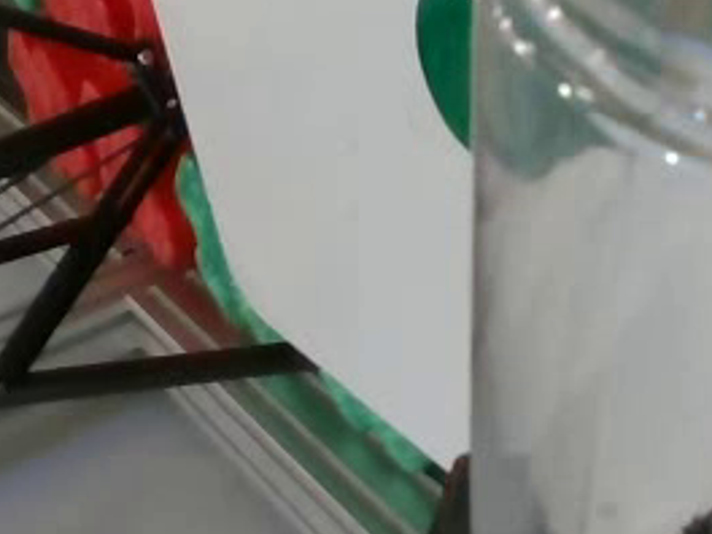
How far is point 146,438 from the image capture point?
3.627ft

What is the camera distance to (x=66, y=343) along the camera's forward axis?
1165mm

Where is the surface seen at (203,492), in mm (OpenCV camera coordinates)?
(-97, 144, 1043)

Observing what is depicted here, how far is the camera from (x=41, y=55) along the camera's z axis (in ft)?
3.96

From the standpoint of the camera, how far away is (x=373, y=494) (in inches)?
34.92

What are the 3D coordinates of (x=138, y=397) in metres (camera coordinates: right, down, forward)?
(-0.152, 0.092, 1.146)

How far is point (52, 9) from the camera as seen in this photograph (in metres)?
1.11

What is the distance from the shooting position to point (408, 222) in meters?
0.59

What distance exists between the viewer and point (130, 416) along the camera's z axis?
1.13m

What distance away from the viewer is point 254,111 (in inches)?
27.21

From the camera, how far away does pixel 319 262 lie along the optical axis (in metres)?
0.70

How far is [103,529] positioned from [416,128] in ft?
1.80

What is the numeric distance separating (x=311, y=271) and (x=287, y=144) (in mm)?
65

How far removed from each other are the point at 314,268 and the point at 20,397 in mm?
186

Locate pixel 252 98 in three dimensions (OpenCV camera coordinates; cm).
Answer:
(-4.4, -7.1, 68.8)
